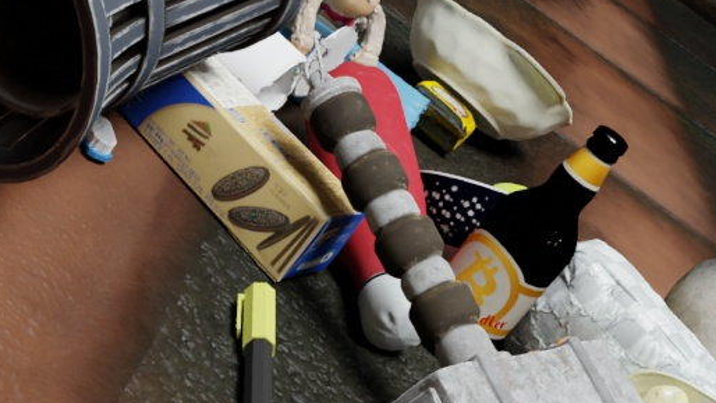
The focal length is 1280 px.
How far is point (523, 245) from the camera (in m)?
0.791
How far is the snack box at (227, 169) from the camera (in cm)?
83.4
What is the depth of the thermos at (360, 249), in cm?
87.0
